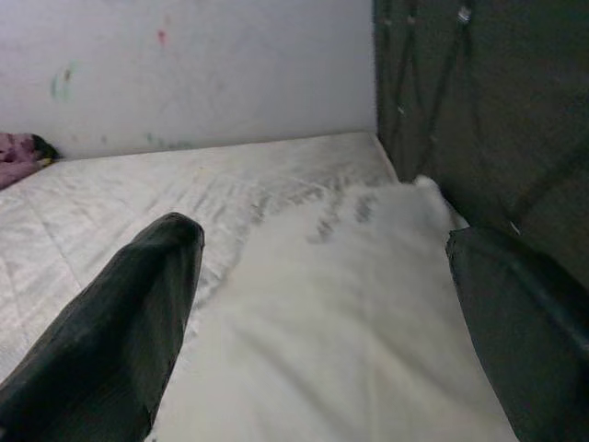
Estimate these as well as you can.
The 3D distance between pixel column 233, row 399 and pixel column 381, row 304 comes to 13 centimetres.
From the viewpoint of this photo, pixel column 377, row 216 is 43 centimetres away.
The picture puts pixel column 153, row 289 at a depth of 7 centimetres.
